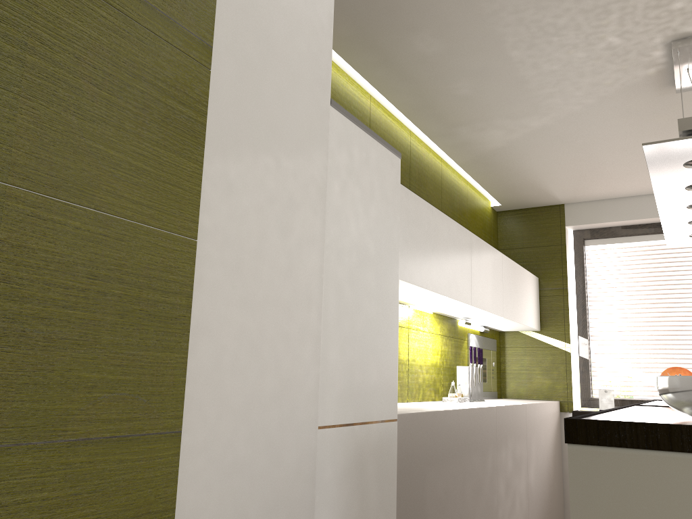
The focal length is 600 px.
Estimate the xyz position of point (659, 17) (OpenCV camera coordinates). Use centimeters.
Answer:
(126, -97, 241)

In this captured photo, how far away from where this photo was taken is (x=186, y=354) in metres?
1.29

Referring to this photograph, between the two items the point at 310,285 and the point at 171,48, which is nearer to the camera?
the point at 171,48

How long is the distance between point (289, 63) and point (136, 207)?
0.74 m

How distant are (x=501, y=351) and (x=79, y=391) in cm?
432

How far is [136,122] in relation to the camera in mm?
1215

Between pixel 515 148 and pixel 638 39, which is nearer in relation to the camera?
pixel 638 39

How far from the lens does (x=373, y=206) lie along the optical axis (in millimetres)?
2122

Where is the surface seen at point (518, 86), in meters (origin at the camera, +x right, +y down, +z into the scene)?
(0.86, -0.87, 3.00)

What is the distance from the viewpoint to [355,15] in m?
2.46

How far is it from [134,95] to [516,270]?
11.6ft

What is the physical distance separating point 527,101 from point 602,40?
0.60 m

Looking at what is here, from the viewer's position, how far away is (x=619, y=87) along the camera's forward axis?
2.98 meters

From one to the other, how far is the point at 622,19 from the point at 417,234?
1217 millimetres

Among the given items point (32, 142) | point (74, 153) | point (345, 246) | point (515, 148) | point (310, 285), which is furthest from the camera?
point (515, 148)

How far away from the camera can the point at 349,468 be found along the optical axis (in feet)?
6.08

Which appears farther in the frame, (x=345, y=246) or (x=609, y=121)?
(x=609, y=121)

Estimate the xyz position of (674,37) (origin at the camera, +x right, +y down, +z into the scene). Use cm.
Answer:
(139, -94, 254)

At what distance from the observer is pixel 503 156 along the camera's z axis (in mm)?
3932

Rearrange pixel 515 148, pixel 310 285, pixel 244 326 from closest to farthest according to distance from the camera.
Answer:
pixel 244 326, pixel 310 285, pixel 515 148

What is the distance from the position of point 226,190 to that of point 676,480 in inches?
45.3

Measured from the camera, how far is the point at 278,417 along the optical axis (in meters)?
1.56

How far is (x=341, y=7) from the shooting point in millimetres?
2404
